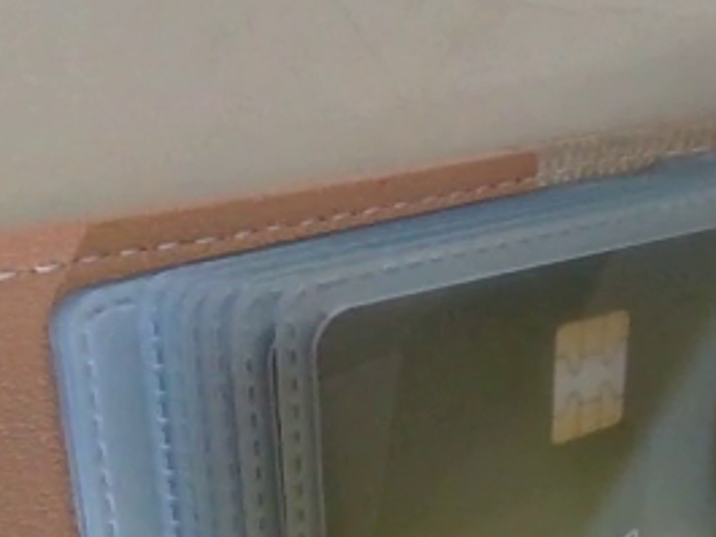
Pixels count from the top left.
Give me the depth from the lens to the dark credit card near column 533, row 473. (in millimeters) 90 mm
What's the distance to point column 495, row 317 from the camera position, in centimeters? 8.5 cm
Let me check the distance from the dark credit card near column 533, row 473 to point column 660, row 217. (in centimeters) 2.5 cm
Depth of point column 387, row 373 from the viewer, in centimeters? 8.1 cm
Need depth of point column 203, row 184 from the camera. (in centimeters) 8.5 cm
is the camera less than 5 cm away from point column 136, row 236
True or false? false
